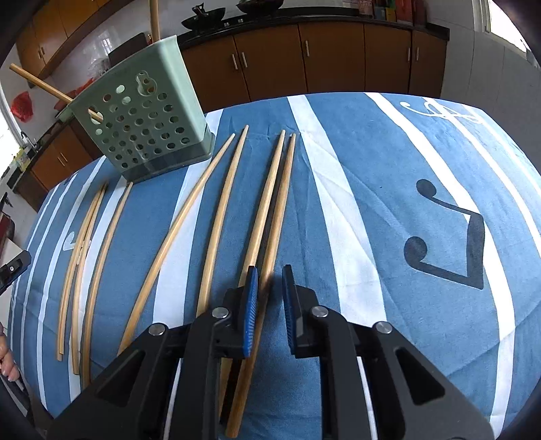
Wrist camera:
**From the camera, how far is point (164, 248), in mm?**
152 millimetres.

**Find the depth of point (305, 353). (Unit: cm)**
6.5 centimetres.

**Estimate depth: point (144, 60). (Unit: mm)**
112 millimetres.

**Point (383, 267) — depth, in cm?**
11.9 centimetres.

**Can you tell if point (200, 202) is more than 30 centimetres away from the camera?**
No.

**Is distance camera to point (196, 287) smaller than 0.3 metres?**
Yes.

